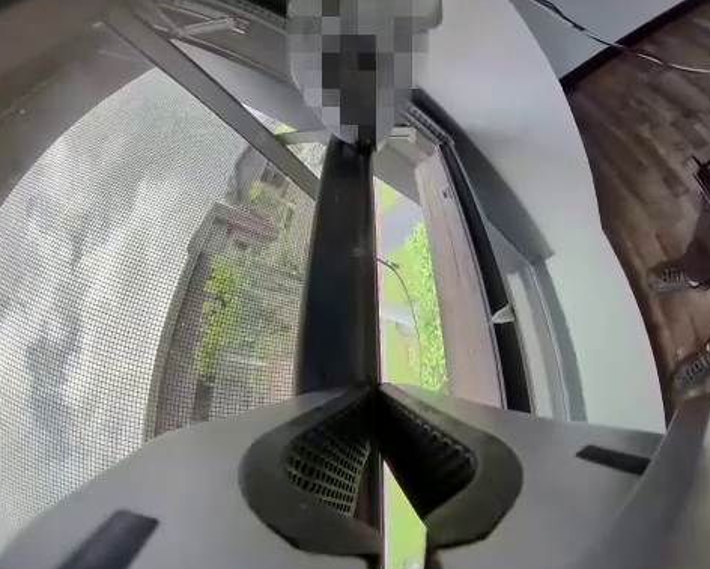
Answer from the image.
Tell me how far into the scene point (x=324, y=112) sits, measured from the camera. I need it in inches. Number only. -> 5.9
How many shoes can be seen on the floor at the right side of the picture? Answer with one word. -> Two
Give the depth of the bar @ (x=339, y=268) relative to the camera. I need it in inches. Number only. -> 5.1
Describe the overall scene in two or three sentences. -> A gripper is held at a window, with its dark, ridged fingers at the bottom of the view. A mesh screen covers the left side, with a cloudy sky and a building beyond it, while green grass and plants show through the gap in the middle. On the right there is a pale wall or sill and a brown wood-look floor where someone's shoes can be seen.
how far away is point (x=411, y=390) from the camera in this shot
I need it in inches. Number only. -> 3.9
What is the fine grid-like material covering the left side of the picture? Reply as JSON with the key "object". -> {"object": "window screen"}
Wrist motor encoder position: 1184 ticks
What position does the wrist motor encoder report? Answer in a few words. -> 1184 ticks
